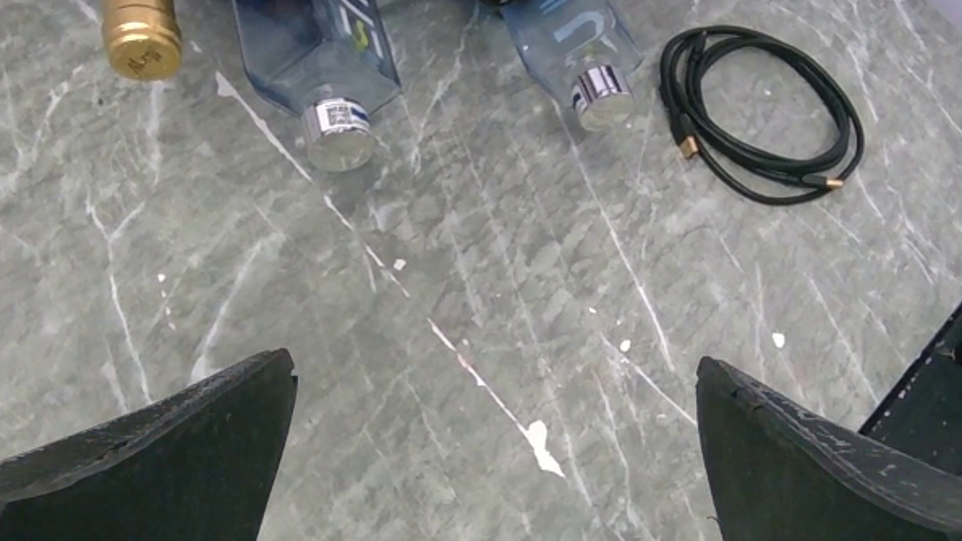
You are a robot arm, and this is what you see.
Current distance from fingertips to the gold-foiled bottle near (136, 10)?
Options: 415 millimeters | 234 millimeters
234 millimeters
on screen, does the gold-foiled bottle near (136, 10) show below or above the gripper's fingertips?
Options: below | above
above
